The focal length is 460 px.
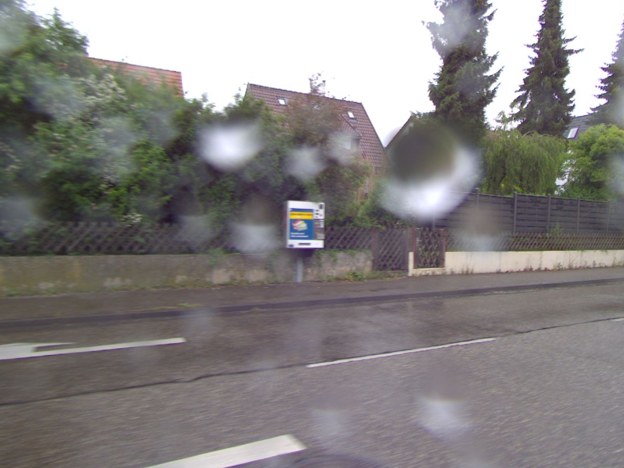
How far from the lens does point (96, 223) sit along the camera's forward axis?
9.78m

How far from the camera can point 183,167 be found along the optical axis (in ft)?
32.2

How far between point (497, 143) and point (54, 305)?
18.4 m

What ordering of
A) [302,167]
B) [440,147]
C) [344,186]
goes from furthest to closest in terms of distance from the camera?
[440,147]
[344,186]
[302,167]

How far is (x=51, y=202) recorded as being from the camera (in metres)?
8.86

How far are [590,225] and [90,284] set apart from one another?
711 inches

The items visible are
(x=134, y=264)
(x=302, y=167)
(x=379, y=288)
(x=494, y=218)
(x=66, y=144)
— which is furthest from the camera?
(x=494, y=218)

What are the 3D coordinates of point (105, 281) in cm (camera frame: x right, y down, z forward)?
(-391, 86, 894)

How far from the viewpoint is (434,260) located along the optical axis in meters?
13.2

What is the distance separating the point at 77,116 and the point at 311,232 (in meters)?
5.21

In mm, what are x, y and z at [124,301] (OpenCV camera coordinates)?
(-3364, 1172, 8453)

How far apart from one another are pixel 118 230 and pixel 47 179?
1483 millimetres

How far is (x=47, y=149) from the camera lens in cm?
836

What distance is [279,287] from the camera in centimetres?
1034

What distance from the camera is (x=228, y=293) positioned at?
9185 mm

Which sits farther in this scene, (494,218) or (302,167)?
(494,218)

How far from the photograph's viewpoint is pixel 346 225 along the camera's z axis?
1148 centimetres

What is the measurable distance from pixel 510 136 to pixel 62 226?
19.0 meters

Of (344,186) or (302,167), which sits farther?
(344,186)

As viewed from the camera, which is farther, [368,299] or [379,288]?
[379,288]

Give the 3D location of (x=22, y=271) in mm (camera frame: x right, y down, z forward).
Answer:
(-5070, 638, 8318)

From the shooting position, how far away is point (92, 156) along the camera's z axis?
27.9 ft

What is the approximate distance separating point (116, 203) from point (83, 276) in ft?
4.74
